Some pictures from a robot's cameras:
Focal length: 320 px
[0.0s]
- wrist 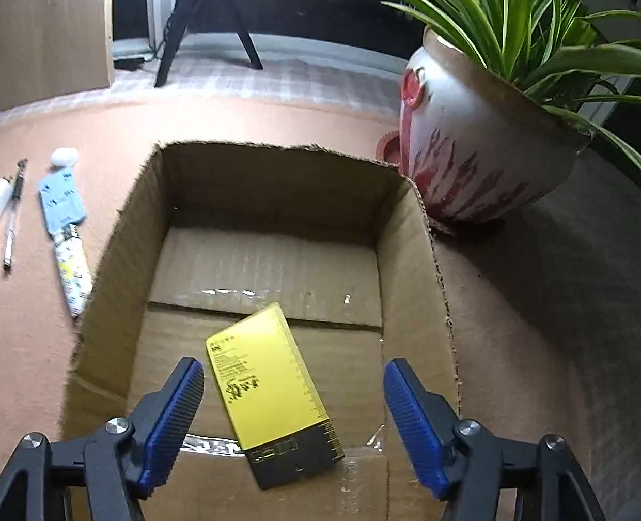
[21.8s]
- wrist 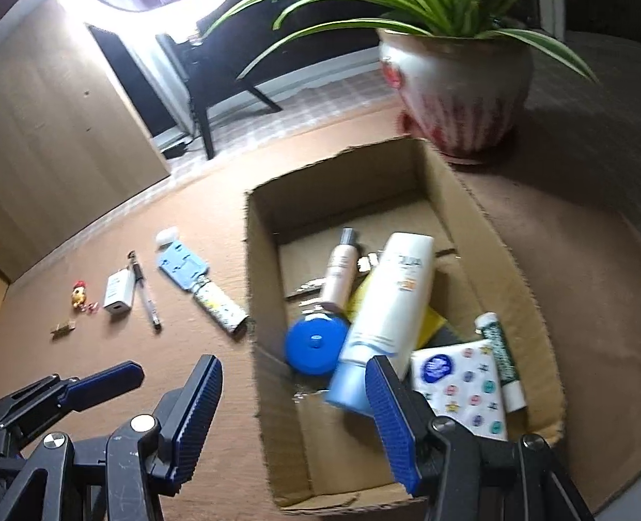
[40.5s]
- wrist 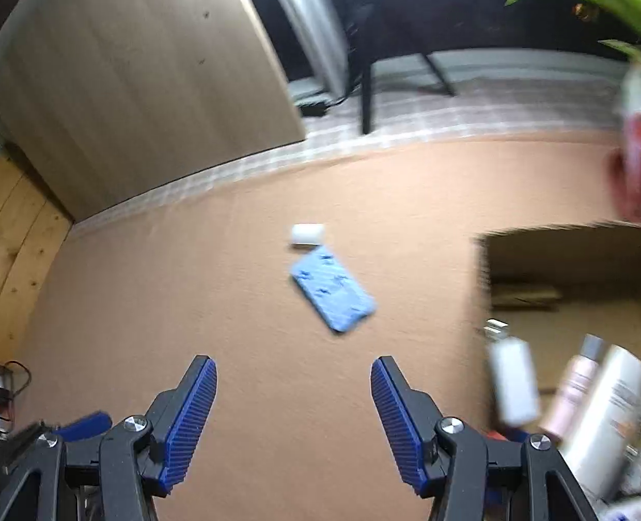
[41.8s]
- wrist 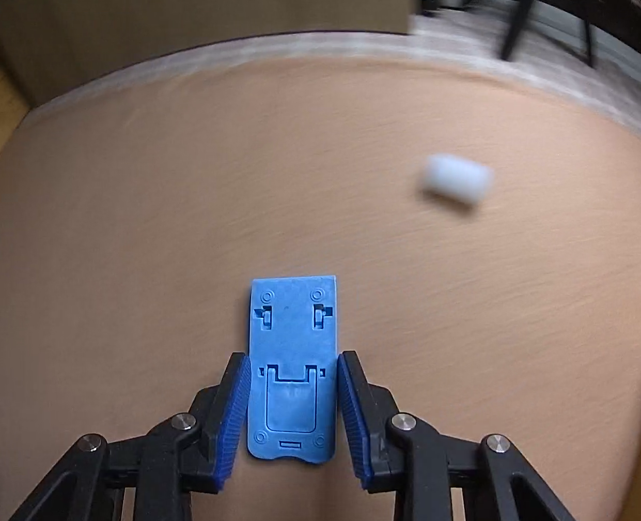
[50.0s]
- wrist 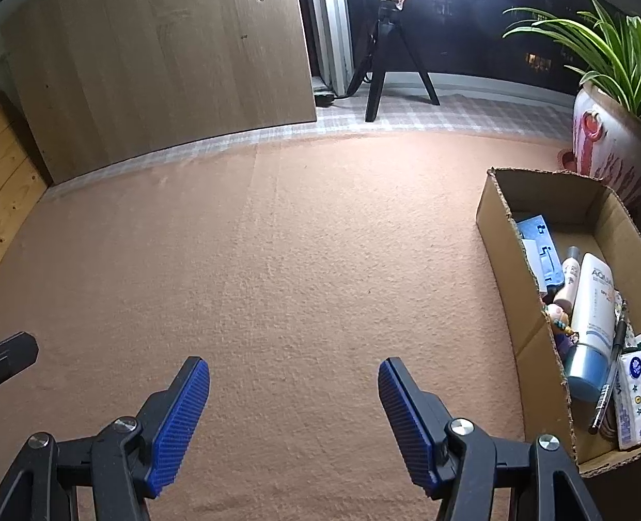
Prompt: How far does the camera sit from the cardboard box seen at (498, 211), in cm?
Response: ~23.8 cm

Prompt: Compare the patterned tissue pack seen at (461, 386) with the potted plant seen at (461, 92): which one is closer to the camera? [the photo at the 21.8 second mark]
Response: the patterned tissue pack

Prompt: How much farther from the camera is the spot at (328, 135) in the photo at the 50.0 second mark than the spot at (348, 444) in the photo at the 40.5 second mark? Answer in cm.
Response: 23.6 cm

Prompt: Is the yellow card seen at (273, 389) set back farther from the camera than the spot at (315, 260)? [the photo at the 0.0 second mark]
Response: no

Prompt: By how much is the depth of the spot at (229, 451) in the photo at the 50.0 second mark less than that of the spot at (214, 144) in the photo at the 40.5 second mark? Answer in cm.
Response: 22.9 cm

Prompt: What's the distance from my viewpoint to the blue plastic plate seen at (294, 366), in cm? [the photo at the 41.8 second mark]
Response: ~11.9 cm

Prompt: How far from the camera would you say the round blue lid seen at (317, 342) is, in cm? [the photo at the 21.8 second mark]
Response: ~23.0 cm

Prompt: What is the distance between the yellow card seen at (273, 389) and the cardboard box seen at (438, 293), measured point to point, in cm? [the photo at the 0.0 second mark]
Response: ~10.3 cm

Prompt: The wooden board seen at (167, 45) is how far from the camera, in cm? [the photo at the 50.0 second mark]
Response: ~35.9 cm

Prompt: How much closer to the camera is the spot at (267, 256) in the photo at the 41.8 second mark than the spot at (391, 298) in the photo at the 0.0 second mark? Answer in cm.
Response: 5.5 cm

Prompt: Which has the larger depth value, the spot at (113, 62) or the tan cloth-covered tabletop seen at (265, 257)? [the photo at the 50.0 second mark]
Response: the spot at (113, 62)

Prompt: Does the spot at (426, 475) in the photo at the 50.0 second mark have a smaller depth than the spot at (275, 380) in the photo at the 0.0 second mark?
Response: yes

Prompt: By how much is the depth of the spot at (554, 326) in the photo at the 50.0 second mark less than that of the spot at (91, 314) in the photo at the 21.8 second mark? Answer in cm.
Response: 16.6 cm

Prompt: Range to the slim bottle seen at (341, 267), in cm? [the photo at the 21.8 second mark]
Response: ~25.5 cm

